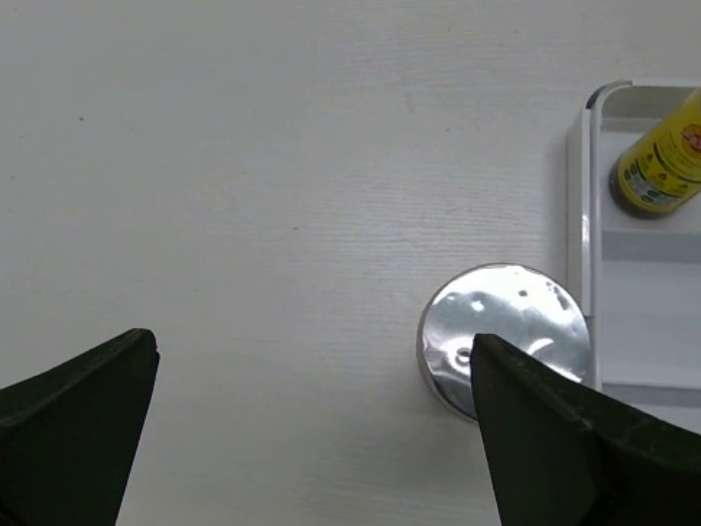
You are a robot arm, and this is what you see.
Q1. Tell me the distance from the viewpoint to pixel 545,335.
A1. 192 mm

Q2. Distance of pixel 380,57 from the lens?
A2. 389 mm

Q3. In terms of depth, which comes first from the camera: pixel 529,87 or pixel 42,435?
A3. pixel 42,435

